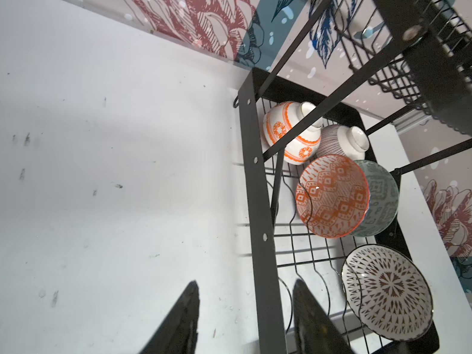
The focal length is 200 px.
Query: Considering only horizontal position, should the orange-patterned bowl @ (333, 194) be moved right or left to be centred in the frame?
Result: Left.
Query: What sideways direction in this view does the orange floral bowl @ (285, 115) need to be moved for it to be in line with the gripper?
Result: Left.
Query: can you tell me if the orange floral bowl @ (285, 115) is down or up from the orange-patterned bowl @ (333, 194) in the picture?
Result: Up.
